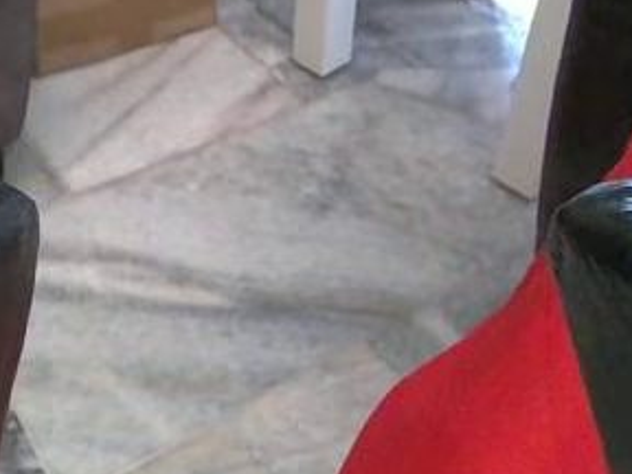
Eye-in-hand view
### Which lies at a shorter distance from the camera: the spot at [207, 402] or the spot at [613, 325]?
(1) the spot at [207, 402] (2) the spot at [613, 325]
2

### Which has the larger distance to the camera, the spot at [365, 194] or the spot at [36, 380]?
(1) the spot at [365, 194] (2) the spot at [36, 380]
1

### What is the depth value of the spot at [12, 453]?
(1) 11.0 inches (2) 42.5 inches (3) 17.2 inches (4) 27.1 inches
4

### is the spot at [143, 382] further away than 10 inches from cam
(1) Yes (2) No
1

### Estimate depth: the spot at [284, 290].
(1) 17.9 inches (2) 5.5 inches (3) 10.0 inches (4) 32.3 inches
4

